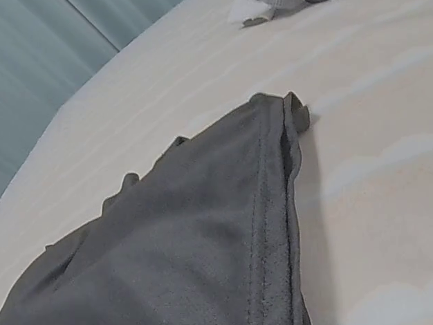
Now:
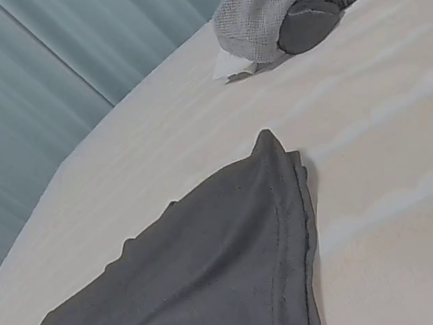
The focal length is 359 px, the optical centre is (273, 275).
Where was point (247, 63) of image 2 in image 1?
[265, 8]
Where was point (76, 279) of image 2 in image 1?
[72, 216]
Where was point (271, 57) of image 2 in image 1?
[290, 3]
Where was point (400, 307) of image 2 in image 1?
[413, 244]
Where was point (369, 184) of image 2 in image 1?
[387, 127]
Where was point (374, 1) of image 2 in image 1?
out of view
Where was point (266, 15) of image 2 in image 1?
out of view
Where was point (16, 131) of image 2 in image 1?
[18, 72]
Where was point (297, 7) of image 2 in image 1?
out of view
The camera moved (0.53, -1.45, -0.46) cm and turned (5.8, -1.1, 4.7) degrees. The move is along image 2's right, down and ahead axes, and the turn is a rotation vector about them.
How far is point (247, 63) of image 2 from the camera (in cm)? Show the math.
In image 1: (265, 8)
Lens distortion: too large to triangulate
Depth ≈ 36.1 cm
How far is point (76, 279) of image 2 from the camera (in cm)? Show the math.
In image 1: (72, 216)
Lens distortion: too large to triangulate
Depth ≈ 39.0 cm
